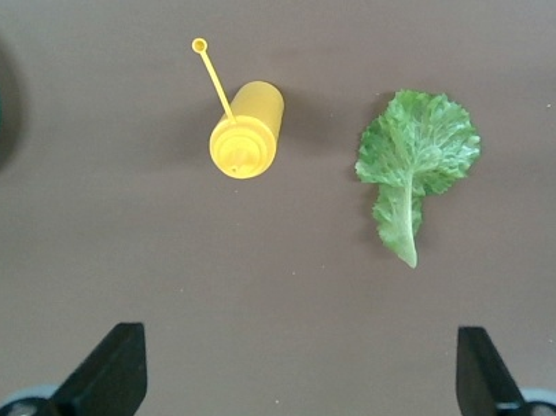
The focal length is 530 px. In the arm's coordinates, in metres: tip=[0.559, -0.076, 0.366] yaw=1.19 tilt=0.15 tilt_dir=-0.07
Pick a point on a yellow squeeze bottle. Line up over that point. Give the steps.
Yellow squeeze bottle: at (245, 129)
Where the gripper would land: (308, 108)
Error right in the image ≈ -0.043 m
Error up in the image ≈ 0.016 m, ignoring height (the point only appears below the landing spot because of the viewpoint)
Image right, in the arm's axes = (cos(yaw), sin(yaw)) = (cos(1.19), sin(1.19)) = (0.372, 0.928)
Image up, in the arm's axes = (-sin(yaw), cos(yaw)) = (-0.928, 0.372)
Move = error right × image right + error up × image up = -0.043 × (0.372, 0.928) + 0.016 × (-0.928, 0.372) = (-0.031, -0.034) m
Target = tip + move = (0.559, -0.076) + (-0.031, -0.034) = (0.528, -0.110) m
Length of the move = √((-0.031)² + (-0.034)²) = 0.046 m
Already lined up (within 0.02 m)? 0.046 ≥ 0.02, so no
